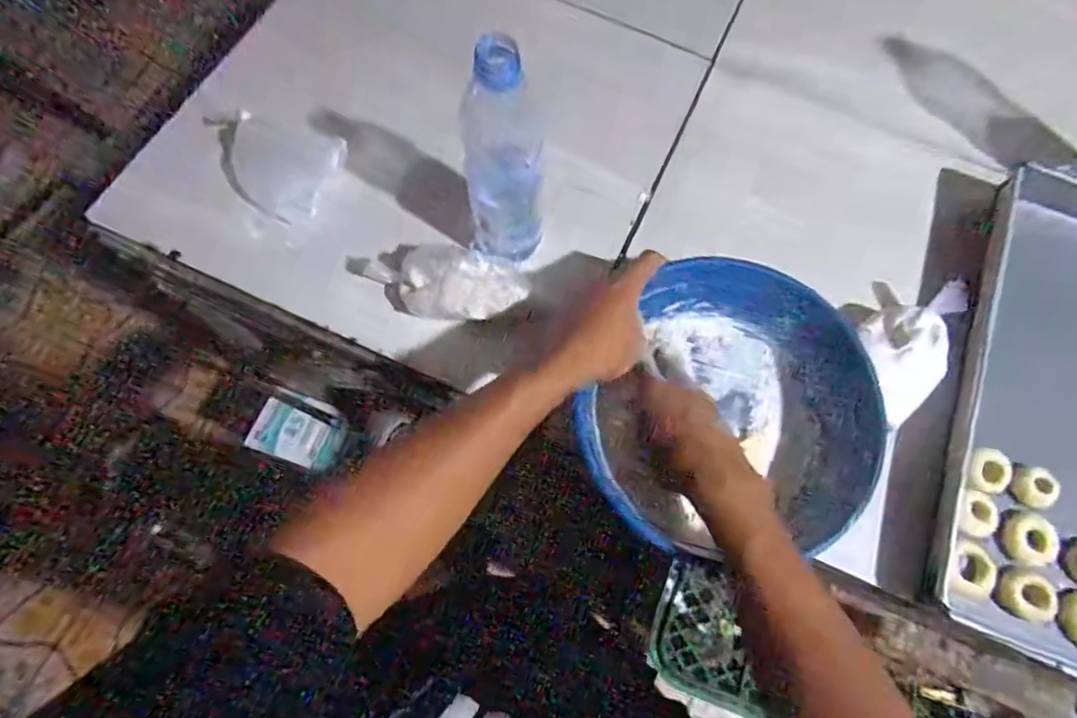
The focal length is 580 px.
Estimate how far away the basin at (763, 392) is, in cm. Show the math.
Edges: (572, 406), (884, 406)
Actual span ≈ 28.0 cm
Span in the image = 884 - 572 = 312 px
Depth = focal length * actual span / span in the image = 580 * 28.0 / 312 = 52.1 cm
